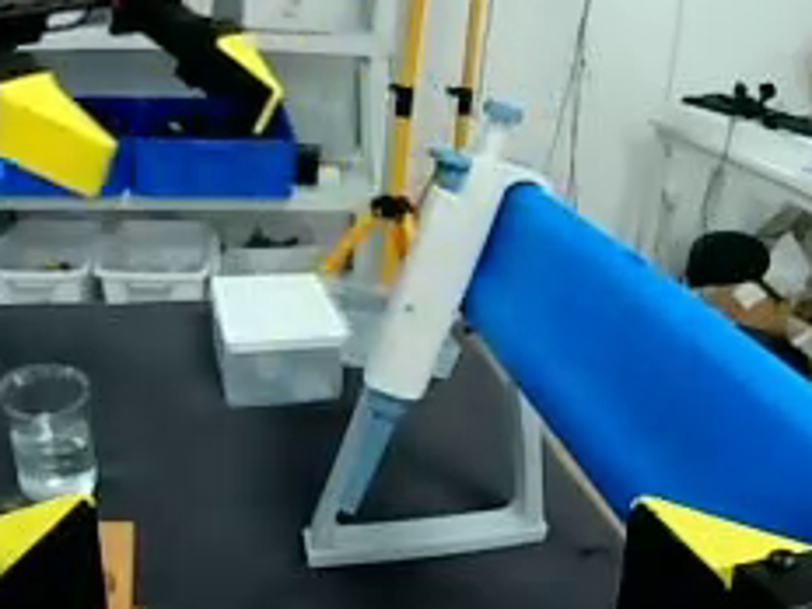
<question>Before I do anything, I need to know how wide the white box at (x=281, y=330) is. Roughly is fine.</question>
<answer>0.11 m.</answer>
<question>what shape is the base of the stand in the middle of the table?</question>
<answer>roughly a triangular frame</answer>
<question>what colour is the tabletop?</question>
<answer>dark grey or black</answer>
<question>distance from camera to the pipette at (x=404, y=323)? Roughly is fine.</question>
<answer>0.34 m.</answer>
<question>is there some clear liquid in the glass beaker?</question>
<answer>yes, a bit</answer>
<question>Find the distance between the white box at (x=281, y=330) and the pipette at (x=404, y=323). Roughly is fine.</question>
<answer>0.29 m.</answer>
